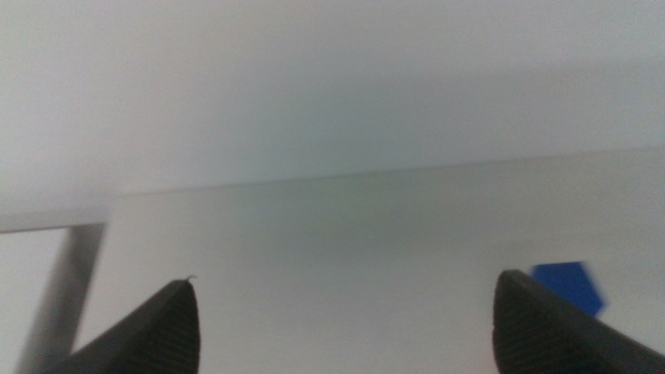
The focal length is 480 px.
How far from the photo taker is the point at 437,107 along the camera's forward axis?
71.4 centimetres

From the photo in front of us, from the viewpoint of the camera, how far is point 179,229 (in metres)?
0.69

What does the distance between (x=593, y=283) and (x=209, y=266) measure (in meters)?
0.45

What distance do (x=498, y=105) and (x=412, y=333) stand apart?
1.207 ft

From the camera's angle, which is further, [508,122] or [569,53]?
[508,122]

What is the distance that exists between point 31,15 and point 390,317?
1.762 feet

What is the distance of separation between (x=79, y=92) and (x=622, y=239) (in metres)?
0.74

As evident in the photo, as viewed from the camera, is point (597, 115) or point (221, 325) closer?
point (221, 325)

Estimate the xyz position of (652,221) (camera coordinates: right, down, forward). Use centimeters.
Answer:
(45.4, 4.9, 68.9)

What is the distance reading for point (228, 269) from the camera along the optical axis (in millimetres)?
643

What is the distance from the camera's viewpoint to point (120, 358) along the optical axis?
8.2 centimetres

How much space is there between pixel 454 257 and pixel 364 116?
23.7 centimetres

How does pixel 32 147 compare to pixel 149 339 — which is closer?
pixel 149 339

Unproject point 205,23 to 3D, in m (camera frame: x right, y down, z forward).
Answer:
(-0.150, -0.194, 0.577)

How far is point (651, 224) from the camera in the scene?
68.6cm

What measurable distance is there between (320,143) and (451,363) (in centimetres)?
35.6

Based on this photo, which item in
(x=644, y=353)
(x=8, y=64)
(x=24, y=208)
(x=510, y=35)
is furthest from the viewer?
(x=24, y=208)

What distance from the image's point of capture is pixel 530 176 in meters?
0.76

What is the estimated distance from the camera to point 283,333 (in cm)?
57.4

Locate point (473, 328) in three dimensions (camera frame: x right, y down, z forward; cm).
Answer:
(16.6, 16.7, 57.3)

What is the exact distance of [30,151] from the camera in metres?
0.67

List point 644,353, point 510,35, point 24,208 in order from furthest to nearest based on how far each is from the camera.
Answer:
1. point 24,208
2. point 510,35
3. point 644,353

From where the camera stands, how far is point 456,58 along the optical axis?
0.66 metres
